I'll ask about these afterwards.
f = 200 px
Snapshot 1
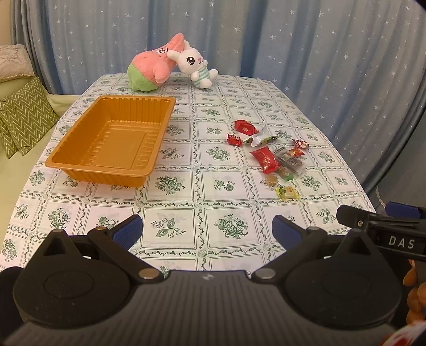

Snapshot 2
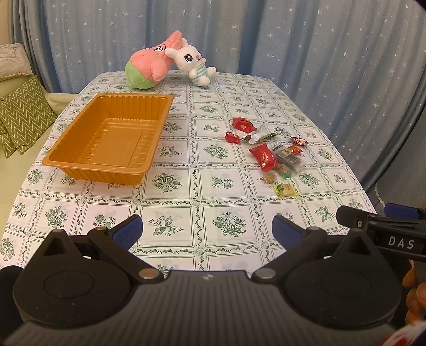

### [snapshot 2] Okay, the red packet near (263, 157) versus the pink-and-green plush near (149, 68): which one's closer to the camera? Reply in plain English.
Of the red packet near (263, 157) and the pink-and-green plush near (149, 68), nearest the camera position is the red packet.

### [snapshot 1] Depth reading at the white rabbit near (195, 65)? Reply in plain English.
From where the picture was taken, the white rabbit near (195, 65) is about 23.6 in away.

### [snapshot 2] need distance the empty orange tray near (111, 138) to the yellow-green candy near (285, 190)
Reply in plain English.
The 3D distance between the empty orange tray near (111, 138) and the yellow-green candy near (285, 190) comes to 15.4 in.

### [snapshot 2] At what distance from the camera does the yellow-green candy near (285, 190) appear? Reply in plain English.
The camera sees the yellow-green candy near (285, 190) at a depth of 14.0 in.

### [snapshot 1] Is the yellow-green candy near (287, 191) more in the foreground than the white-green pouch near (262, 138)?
yes

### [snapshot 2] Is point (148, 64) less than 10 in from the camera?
no

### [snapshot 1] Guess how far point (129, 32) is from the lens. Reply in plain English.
The camera's distance to point (129, 32) comes out to 30.5 in.

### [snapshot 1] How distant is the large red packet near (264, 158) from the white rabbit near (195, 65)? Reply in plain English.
As the crow flies, the white rabbit near (195, 65) to the large red packet near (264, 158) is 16.3 in.

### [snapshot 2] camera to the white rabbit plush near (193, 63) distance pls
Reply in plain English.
In camera coordinates, the white rabbit plush near (193, 63) has a depth of 23.4 in.

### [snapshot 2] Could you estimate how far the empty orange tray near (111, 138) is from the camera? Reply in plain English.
The camera sees the empty orange tray near (111, 138) at a depth of 16.5 in.

